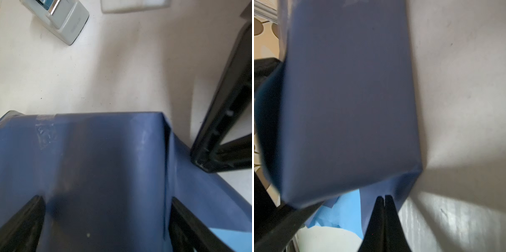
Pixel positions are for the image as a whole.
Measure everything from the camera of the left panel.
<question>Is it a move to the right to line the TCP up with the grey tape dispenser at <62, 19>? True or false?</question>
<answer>false</answer>
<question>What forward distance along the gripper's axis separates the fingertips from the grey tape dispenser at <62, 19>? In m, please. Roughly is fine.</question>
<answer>about 0.17 m</answer>
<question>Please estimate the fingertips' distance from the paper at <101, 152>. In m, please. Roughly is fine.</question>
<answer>about 0.04 m</answer>
